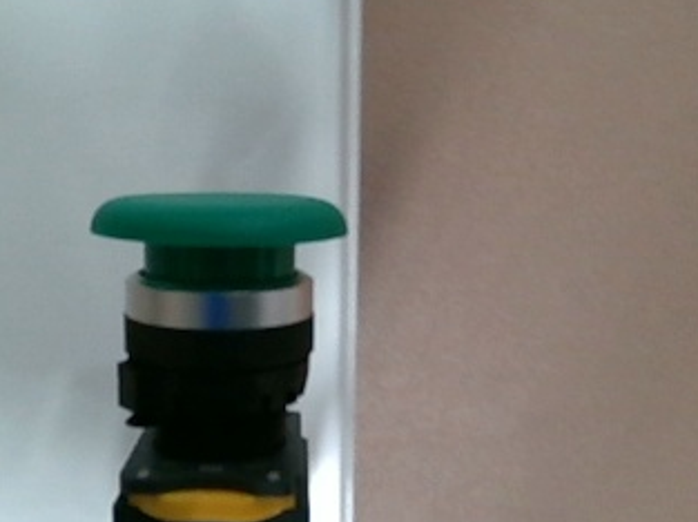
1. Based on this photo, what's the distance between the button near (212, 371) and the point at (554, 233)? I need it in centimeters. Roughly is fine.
18 cm
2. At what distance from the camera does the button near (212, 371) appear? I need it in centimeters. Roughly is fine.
12 cm
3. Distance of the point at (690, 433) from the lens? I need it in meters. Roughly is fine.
0.29 m
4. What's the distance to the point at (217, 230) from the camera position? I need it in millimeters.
122 mm
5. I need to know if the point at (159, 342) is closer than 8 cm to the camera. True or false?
false
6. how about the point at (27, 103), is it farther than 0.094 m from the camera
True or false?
true
